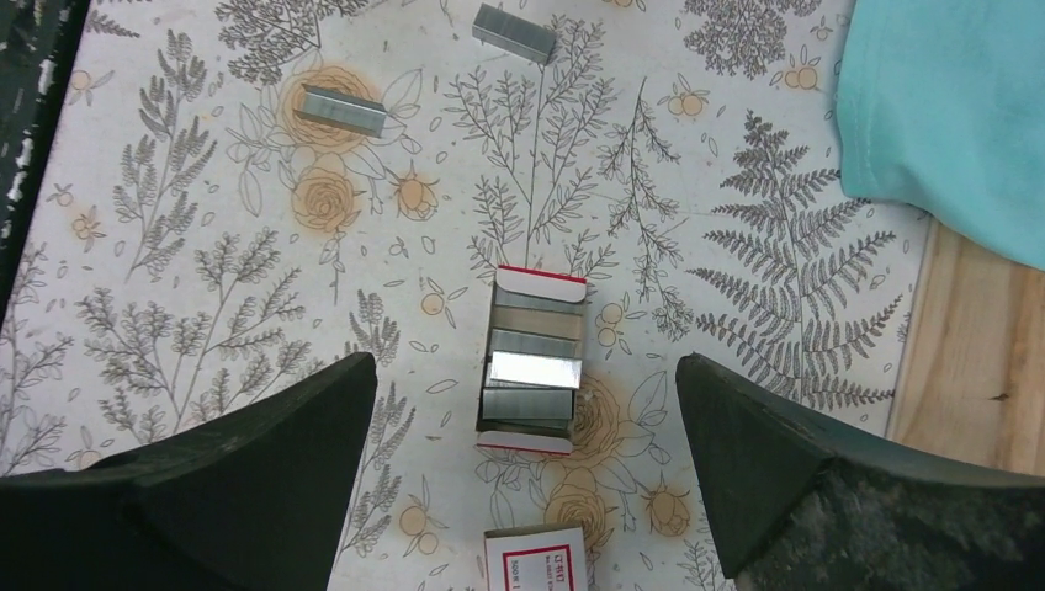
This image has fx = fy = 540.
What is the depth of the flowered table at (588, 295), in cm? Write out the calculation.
Physical size: about 38.7 cm
Endpoints: (11, 295), (912, 295)
Apparent size = 912 - 11 = 901 px
Depth = focal length * physical size / apparent size = 540 * 38.7 / 901 = 23.2 cm
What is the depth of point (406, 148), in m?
0.233
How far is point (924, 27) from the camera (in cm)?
22.8
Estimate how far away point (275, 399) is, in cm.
10.6
